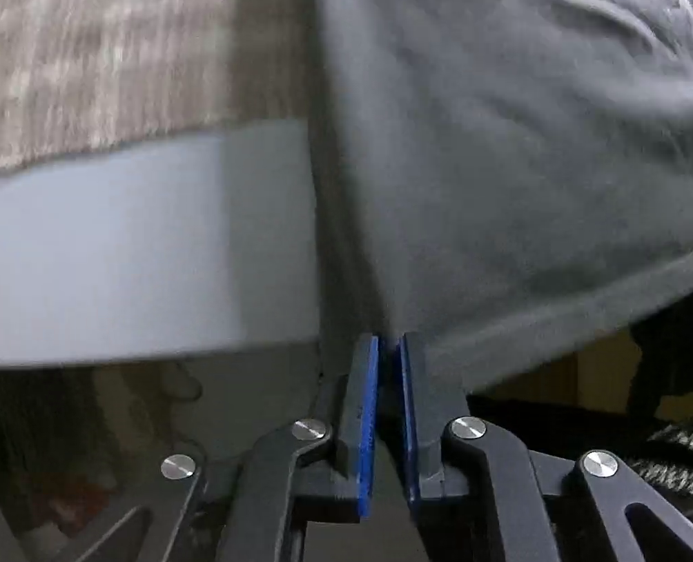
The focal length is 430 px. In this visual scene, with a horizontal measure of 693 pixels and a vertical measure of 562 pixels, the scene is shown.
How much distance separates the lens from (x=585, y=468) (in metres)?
0.060

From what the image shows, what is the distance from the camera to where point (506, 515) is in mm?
55

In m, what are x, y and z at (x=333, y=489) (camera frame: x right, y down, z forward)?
(-0.003, 0.038, 0.070)

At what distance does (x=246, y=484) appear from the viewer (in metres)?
0.066

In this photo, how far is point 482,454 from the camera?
7.1cm

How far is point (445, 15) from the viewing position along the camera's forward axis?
0.133 metres

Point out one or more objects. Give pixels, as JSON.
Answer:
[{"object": "grey sweatshirt", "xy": [535, 56]}]

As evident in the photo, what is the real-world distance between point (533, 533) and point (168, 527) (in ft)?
0.181

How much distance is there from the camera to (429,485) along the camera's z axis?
0.069m

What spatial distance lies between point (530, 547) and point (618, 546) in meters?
0.014

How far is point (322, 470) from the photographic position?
0.243 ft

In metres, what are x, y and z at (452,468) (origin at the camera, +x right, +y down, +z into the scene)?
(0.019, 0.036, 0.073)

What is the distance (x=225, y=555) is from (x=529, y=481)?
0.163 ft

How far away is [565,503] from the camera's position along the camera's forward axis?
0.061 meters
